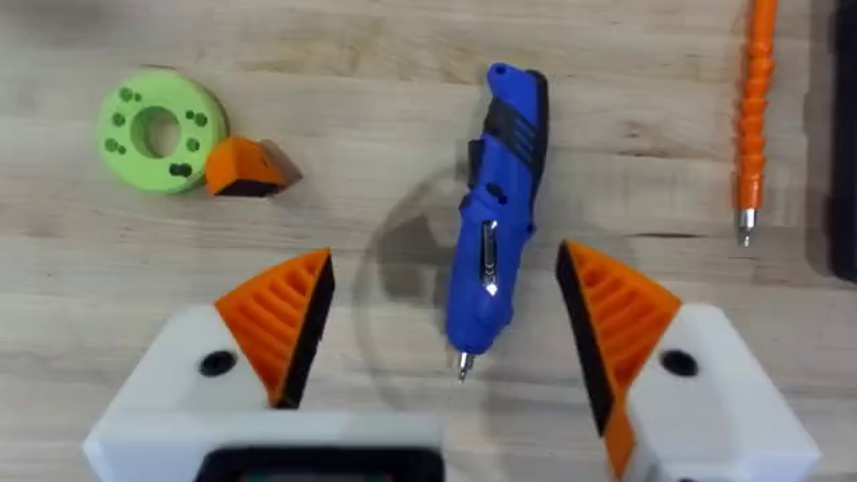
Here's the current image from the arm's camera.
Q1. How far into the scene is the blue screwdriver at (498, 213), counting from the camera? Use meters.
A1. 0.337 m, roughly.

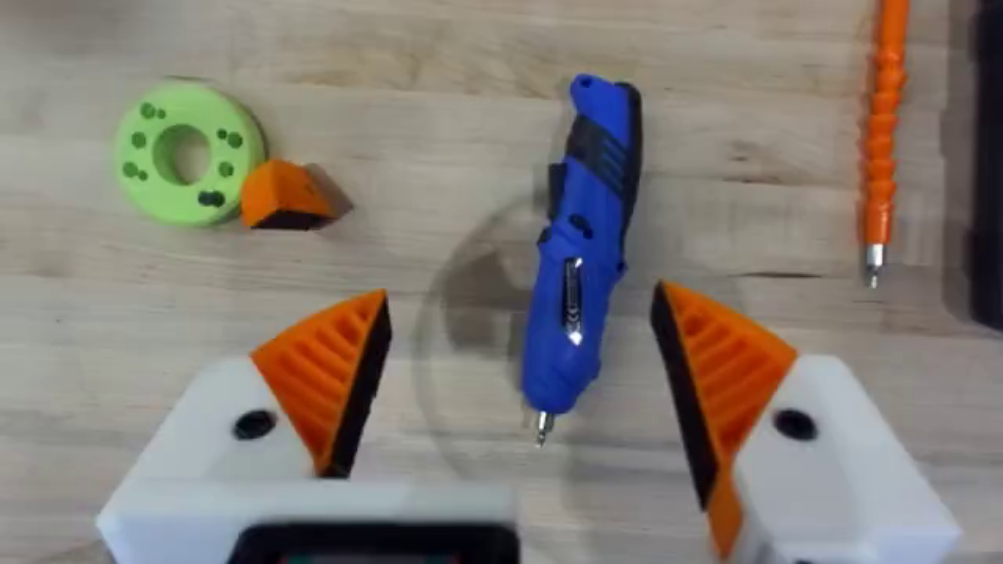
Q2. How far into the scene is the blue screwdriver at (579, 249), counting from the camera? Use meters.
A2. 0.337 m, roughly.

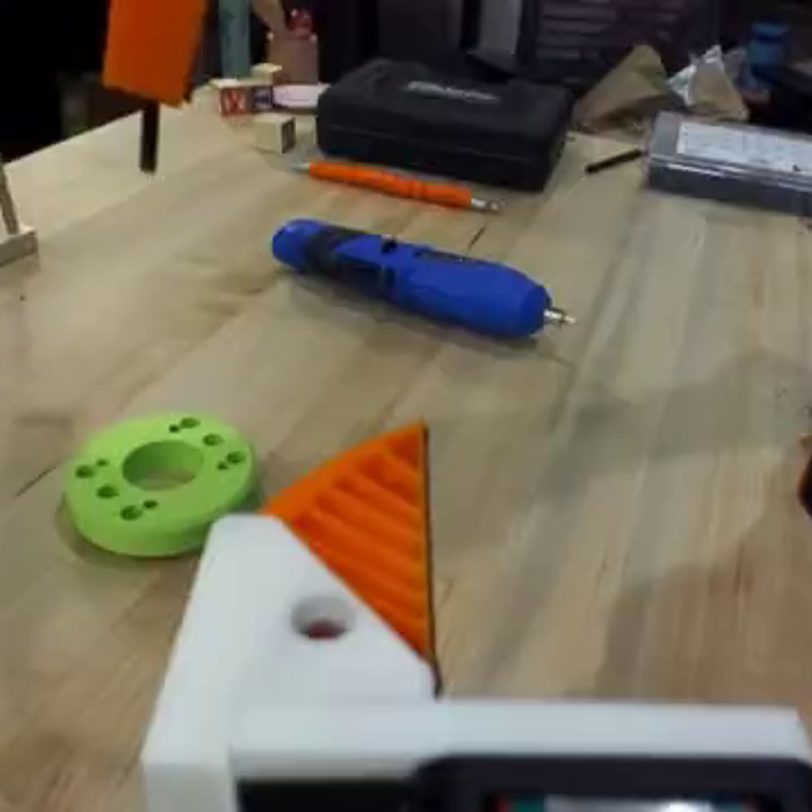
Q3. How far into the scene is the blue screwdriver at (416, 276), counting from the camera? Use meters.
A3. 0.555 m, roughly.

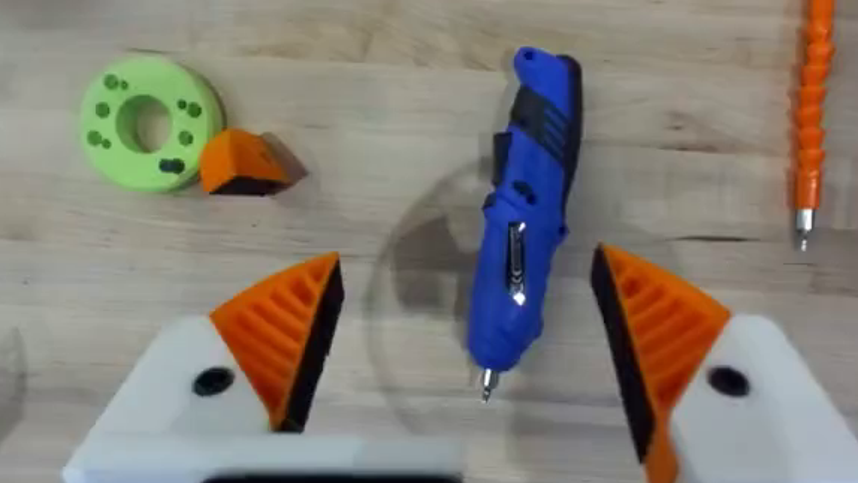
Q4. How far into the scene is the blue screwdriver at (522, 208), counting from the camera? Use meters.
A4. 0.337 m, roughly.

